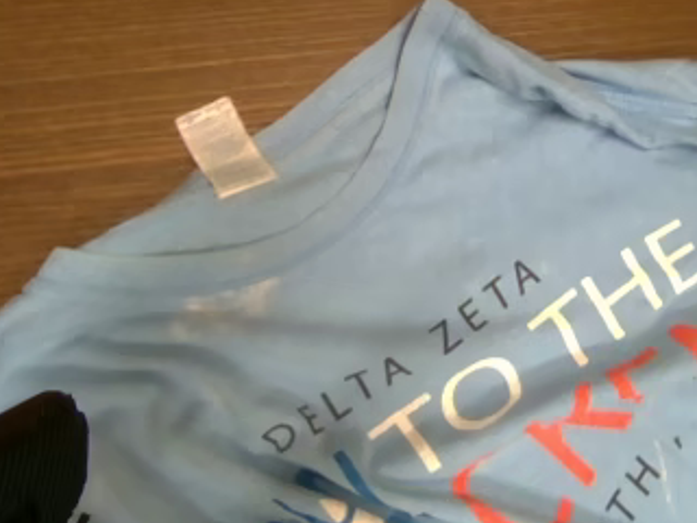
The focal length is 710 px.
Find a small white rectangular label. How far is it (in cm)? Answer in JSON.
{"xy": [236, 168], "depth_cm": 32.1}
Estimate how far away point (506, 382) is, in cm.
32.3
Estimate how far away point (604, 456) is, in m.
0.322
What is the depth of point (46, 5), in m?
0.323
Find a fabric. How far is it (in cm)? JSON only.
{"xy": [434, 358], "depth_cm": 31.9}
